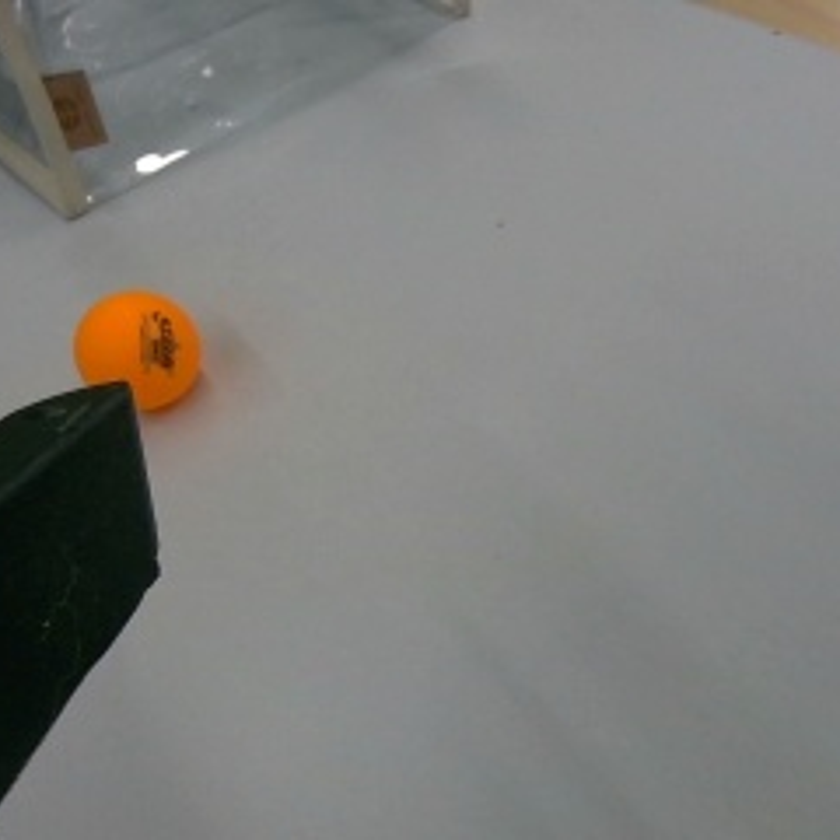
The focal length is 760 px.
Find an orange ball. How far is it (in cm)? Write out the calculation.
Position in the image: (141, 348)
Edge pixels: (82, 319), (196, 372)
Apparent size = sqrt((196 - 82)**2 + (372 - 319)**2) = 126 px
Real size ~ 3.8 cm
Depth = focal length * real size / apparent size = 760 * 3.8 / 126 = 22.9 cm
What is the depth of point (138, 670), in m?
0.208
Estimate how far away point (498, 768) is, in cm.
18.4
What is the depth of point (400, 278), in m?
0.297
